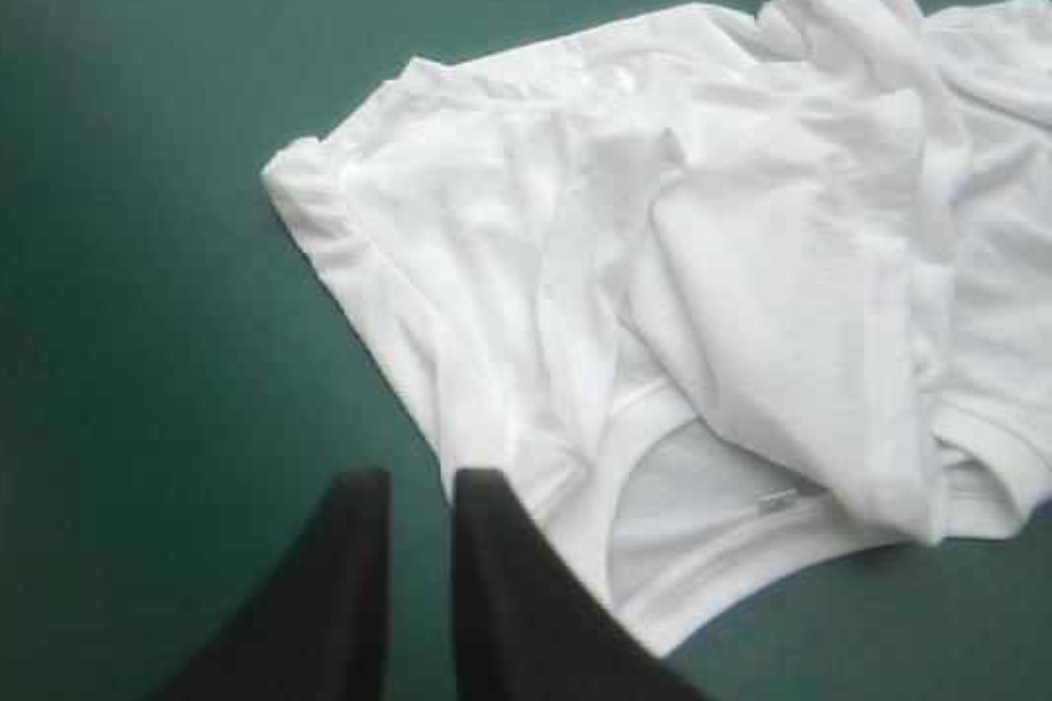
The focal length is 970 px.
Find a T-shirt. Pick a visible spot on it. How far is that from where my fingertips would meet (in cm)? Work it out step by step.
Where the fingertips would meet: at (429, 537), depth: about 12.0 cm
T-shirt: at (680, 251), depth: about 43.9 cm
Forward = object depth - fingertip depth = 43.9 - 12.0 = 31.9 cm
Right of the fingertips: about 11.8 cm
Down from the fingertips: about -4.6 cm
Total distance = sqrt(forward^2 + right^2 + down^2) = sqrt(31.9^2 + 11.8^2 + (-4.6)^2) = 34.3 cm
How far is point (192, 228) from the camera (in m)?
0.480
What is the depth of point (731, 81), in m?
0.466
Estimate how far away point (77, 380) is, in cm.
45.7
